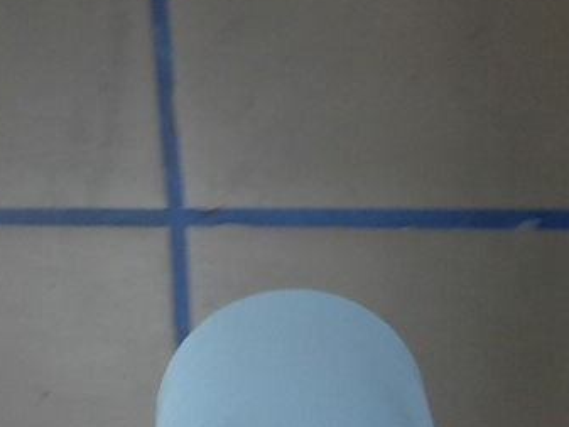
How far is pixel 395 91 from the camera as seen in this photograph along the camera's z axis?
1.231 ft

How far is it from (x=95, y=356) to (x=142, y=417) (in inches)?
1.78

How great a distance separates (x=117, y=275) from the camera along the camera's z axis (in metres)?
0.436

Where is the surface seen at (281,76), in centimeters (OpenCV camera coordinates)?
(-0.2, -6.7, 38.8)

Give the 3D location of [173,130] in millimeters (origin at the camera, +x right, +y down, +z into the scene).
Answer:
(-58, -43, 408)

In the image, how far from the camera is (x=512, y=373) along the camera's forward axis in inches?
15.40

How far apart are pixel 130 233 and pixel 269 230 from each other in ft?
0.261

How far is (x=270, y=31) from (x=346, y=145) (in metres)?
0.067

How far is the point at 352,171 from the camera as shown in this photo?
38.9cm

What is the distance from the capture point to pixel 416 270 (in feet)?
1.285

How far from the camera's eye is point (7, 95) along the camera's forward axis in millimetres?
429

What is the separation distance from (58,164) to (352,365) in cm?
29.9

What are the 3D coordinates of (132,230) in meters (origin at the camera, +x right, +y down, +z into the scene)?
(-0.083, 0.009, 0.428)

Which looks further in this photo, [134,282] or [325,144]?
[134,282]

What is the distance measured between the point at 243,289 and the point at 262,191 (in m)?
0.055

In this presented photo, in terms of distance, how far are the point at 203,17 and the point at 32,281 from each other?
18.3 cm

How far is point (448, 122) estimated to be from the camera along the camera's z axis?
372 millimetres

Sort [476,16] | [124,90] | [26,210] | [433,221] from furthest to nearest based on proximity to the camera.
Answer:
[26,210]
[124,90]
[433,221]
[476,16]

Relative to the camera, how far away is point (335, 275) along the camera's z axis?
15.87 inches

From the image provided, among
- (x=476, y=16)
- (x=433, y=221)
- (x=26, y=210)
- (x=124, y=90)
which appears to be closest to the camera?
(x=476, y=16)

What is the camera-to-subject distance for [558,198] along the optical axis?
1.205 ft

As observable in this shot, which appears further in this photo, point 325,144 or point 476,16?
point 325,144

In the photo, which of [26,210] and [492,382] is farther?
[26,210]
